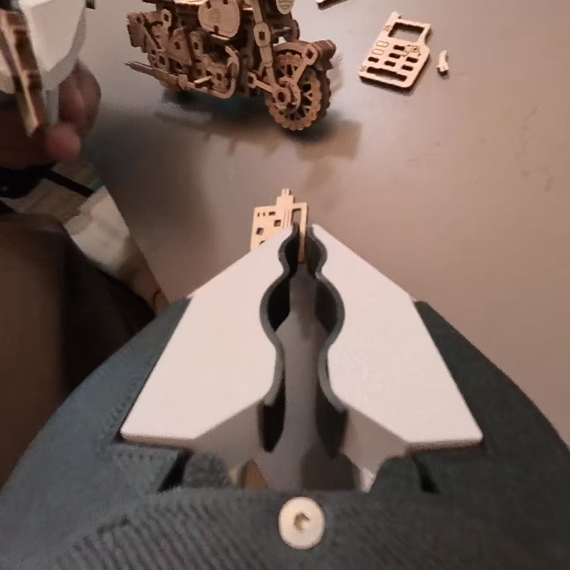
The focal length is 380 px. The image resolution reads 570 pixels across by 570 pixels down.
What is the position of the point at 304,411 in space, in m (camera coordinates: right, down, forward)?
(0.009, 0.051, 0.160)

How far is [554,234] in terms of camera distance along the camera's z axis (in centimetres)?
13.6

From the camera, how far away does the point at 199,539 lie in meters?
0.051

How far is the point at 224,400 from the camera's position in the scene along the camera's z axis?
7.2 cm

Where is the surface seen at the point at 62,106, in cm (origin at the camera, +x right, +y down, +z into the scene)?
(-9.3, -7.6, 15.9)

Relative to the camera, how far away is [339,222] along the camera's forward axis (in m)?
0.170

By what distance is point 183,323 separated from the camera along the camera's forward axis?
0.090 m

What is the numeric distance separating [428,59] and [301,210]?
3.82 inches

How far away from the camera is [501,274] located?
0.141m

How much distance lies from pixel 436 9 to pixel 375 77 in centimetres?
4.5

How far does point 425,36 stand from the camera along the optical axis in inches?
6.61

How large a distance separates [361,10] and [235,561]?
230 millimetres

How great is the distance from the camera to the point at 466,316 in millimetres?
143

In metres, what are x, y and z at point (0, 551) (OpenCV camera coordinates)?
(-0.037, 0.035, 0.055)

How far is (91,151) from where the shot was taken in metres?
0.241

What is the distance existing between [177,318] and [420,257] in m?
0.105
